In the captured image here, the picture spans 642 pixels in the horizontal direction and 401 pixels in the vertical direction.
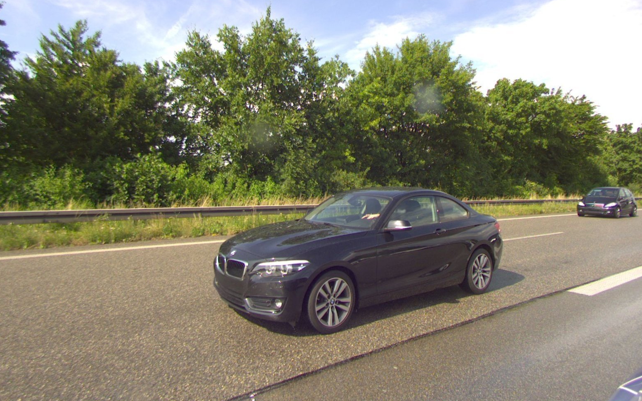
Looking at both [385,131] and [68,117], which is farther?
[385,131]

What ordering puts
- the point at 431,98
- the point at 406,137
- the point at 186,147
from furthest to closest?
the point at 406,137 > the point at 431,98 > the point at 186,147

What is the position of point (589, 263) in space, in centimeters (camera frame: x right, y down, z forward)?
(516, 116, 818)

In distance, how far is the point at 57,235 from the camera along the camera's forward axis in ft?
31.5

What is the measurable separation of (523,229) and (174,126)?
14817 millimetres

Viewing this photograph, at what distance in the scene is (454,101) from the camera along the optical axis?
2345 centimetres

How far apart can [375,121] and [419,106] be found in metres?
4.88

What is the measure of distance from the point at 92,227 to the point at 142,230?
1.23 m

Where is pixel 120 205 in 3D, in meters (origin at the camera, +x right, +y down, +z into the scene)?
(-6.64, 0.17, 13.31)

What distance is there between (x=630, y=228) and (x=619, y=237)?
341cm

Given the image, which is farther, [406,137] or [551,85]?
[551,85]

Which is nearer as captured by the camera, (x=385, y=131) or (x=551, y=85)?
(x=385, y=131)

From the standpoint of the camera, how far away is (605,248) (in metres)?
10.2

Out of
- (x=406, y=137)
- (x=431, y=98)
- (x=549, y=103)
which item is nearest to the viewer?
(x=431, y=98)

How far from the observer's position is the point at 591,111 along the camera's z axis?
34.9 m

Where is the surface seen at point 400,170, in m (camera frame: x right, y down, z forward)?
(4.52, -1.69, 23.54)

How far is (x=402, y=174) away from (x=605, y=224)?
35.8 feet

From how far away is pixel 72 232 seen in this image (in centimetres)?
995

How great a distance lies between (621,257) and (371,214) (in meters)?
6.29

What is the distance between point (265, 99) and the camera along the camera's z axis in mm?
19072

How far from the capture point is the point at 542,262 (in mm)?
8152

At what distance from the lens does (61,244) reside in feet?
30.8

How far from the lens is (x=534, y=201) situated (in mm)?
25171
